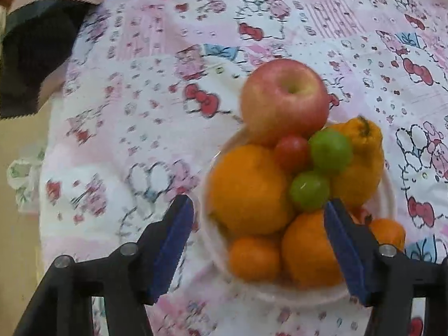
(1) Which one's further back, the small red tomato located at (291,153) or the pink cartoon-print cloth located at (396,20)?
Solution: The pink cartoon-print cloth.
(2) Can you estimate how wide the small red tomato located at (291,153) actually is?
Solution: Approximately 2.7 cm.
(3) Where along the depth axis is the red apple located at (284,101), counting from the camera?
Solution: Approximately 19.4 cm.
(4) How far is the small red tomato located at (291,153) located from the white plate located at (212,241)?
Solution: Approximately 10.7 cm.
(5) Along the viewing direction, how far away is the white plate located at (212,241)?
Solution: Approximately 20.5 cm.
